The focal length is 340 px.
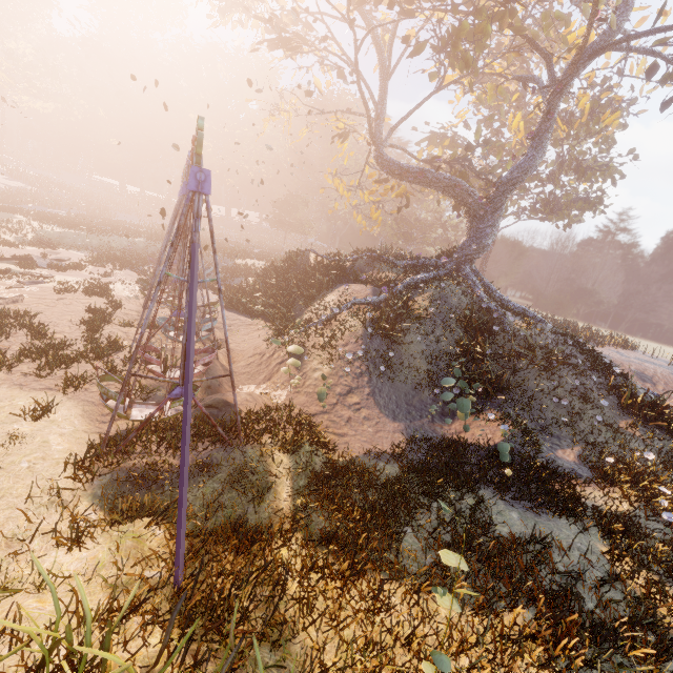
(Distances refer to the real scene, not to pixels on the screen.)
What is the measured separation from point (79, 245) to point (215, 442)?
97.5ft

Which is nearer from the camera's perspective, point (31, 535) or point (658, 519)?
point (31, 535)

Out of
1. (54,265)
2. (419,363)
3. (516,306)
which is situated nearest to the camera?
(419,363)

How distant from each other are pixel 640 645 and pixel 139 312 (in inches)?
773

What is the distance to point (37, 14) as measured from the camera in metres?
52.6

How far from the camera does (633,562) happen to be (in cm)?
718

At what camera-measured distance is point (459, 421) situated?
41.6 feet

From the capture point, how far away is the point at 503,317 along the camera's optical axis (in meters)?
15.8

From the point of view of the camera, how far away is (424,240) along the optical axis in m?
51.4

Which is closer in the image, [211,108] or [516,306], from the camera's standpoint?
[516,306]

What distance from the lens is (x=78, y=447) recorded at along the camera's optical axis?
304 inches

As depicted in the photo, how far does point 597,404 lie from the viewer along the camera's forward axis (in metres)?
13.0

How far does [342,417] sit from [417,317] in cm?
670

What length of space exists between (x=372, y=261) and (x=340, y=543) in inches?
670

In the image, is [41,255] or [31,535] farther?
[41,255]

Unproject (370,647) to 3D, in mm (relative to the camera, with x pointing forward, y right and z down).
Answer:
(4801, 488, 4433)

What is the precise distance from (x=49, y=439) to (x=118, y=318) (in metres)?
9.64

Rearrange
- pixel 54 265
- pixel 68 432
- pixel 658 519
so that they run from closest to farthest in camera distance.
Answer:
pixel 68 432, pixel 658 519, pixel 54 265

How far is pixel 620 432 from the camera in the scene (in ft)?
39.7

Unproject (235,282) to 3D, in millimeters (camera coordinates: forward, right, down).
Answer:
(28297, -8533, -4554)

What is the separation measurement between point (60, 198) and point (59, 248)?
3356cm

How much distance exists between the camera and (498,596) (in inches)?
236

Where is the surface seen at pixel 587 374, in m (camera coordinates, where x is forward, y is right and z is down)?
(14.05, 10.48, 1.60)
